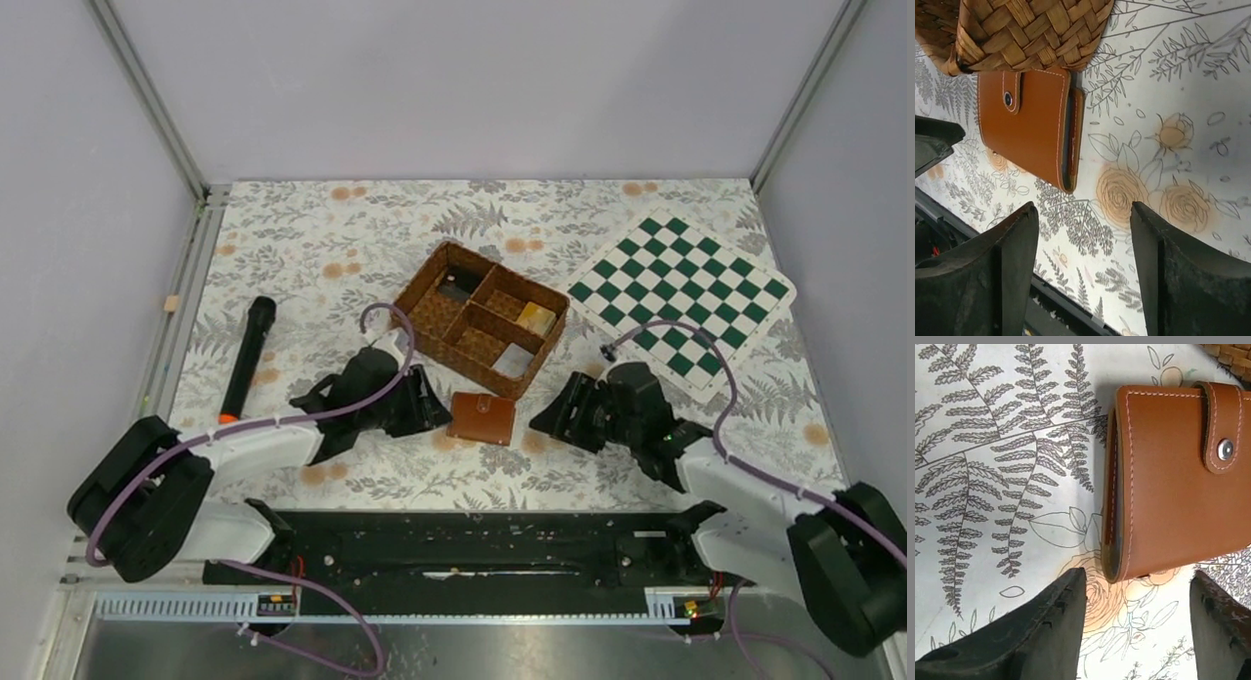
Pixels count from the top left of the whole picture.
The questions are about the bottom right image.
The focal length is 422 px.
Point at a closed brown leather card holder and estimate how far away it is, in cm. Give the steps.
Pixel: (1199, 477)
Edge pixels: (1190, 563), (1197, 385)
Size in the image = √((1197 - 1190)² + (563 - 385)²) = 178 px
Actual size ≈ 7.8 cm
Depth = focal length · actual size / size in the image = 422 · 7.8 / 178 = 18.5 cm
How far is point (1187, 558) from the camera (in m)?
0.19
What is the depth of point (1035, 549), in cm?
16.0
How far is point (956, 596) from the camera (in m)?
0.15
